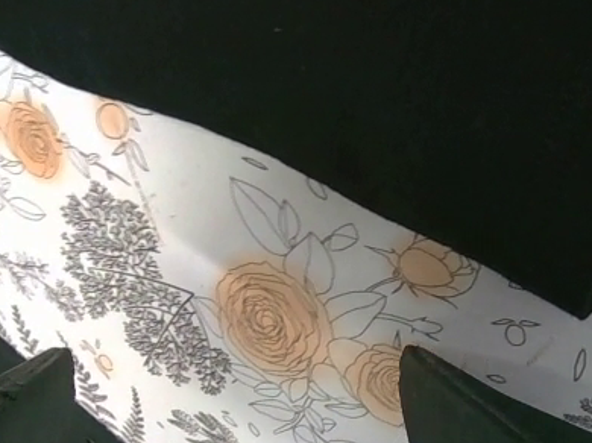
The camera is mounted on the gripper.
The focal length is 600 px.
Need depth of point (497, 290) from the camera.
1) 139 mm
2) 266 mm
1)

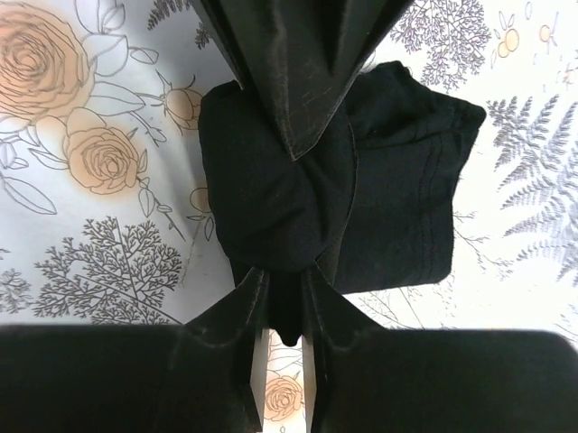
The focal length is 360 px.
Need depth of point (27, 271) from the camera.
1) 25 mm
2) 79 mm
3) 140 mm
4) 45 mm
3)

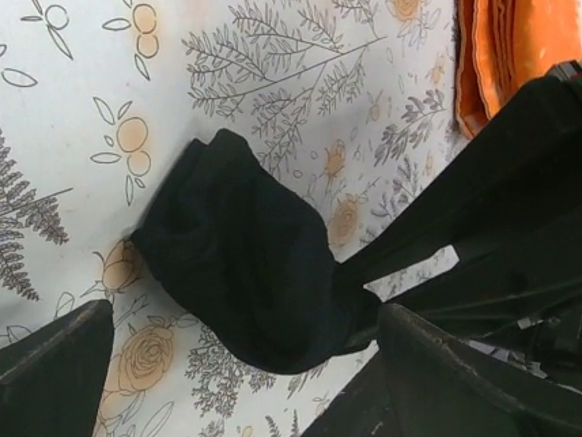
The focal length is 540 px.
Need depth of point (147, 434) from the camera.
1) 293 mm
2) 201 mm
2)

